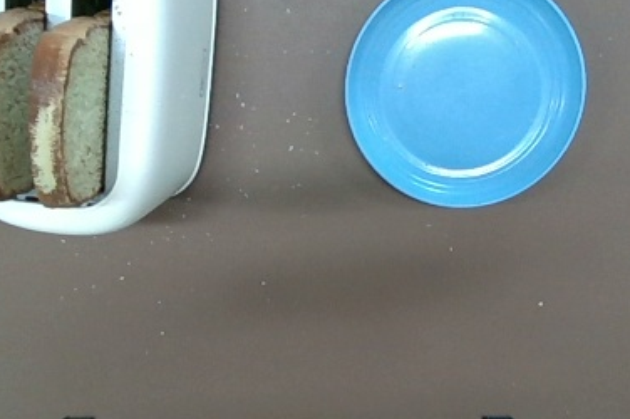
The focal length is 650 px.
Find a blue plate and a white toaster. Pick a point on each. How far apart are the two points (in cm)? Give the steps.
Blue plate: pixel (464, 86), depth ≈ 55.3 cm
White toaster: pixel (168, 27), depth ≈ 41.1 cm
Difference across the image ≈ 21.7 cm
Depth difference = 55.3 − 41.1 = 14.2 cm
Distance = √(difference across the image² + depth difference²) = √(21.7² + 14.2²) = 25.9 cm
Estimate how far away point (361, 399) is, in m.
0.619
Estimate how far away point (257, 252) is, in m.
0.592
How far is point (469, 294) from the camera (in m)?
0.597
